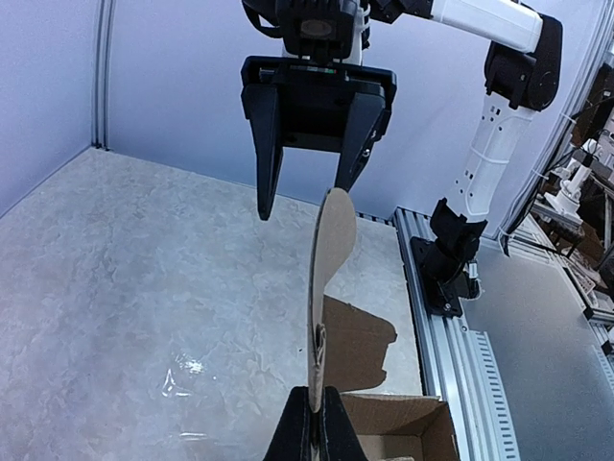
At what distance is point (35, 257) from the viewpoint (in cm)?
38.0

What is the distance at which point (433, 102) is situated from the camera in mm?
622

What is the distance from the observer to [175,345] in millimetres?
360

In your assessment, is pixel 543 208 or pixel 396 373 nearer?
pixel 396 373

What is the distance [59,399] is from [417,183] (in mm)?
750

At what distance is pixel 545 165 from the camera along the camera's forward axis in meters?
0.64

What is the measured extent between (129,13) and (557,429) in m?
1.09

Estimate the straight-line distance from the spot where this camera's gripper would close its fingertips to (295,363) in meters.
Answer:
0.31

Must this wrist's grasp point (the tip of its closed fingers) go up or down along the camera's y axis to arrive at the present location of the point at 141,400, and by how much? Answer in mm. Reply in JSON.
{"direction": "down", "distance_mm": 126}

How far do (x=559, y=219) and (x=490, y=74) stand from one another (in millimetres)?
1064

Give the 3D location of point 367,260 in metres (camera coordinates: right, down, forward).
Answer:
(0.104, 0.052, 0.584)

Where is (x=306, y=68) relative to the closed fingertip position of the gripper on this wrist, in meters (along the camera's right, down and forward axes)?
(-0.002, -0.152, 0.101)

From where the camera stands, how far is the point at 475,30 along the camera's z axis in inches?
11.50

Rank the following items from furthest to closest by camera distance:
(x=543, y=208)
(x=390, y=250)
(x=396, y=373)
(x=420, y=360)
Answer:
(x=543, y=208), (x=390, y=250), (x=420, y=360), (x=396, y=373)

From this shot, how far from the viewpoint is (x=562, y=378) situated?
44.7 cm

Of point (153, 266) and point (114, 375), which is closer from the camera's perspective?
point (114, 375)

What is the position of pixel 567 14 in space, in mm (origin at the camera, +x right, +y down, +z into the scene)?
(537, -447, 452)

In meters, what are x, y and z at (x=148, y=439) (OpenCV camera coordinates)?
(-0.157, 0.204, 0.263)

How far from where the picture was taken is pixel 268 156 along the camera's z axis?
187mm

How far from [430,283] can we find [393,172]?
0.28 metres

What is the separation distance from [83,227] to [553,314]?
36.28 inches

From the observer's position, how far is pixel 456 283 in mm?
585

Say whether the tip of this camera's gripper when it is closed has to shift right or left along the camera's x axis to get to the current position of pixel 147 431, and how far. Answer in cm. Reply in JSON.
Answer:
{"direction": "left", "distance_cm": 16.0}

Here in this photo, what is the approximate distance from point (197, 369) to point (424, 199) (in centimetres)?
61.3

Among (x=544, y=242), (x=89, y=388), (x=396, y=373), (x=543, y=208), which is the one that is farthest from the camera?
(x=543, y=208)

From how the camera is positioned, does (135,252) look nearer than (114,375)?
No

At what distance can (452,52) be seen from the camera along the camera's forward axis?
0.56 m
